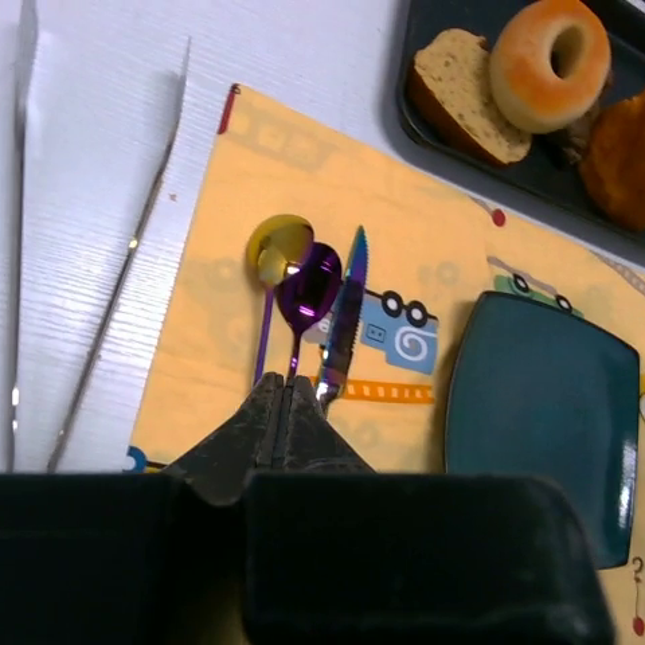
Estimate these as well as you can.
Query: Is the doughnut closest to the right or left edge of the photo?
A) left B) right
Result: B)
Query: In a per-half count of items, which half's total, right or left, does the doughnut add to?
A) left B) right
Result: B)
